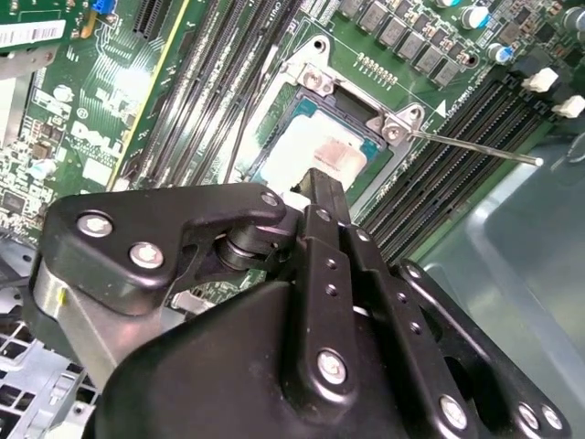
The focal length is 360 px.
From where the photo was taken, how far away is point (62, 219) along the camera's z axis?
70mm

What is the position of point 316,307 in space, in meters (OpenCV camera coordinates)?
(0.005, 0.019, 0.077)

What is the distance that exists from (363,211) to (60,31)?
15.9 centimetres

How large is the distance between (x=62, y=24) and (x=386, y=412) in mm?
162

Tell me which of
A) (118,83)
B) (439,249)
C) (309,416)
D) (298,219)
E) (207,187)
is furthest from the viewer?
(439,249)

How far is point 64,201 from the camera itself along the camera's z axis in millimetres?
74

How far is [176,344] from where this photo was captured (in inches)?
2.44

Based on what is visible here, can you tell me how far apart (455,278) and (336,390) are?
0.508ft

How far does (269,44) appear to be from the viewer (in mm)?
160

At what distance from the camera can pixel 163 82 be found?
0.496 feet

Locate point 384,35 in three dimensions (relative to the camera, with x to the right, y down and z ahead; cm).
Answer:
(3.9, -7.7, 15.3)

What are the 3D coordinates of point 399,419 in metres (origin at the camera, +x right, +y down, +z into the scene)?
(0.021, 0.040, 0.070)

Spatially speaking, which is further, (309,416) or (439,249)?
(439,249)

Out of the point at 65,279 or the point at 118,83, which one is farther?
the point at 118,83

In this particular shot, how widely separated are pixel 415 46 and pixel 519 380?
0.431 ft

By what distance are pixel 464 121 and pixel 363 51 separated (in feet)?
0.20

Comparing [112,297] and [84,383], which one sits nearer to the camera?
[112,297]

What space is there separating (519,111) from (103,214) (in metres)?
0.18

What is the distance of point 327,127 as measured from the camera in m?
0.17

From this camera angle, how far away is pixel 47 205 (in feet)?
0.68

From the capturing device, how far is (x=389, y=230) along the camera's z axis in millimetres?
209

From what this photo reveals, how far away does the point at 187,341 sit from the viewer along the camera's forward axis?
6.3 cm

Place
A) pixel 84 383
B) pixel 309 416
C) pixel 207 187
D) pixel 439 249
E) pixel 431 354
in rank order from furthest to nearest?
pixel 84 383 → pixel 439 249 → pixel 207 187 → pixel 431 354 → pixel 309 416
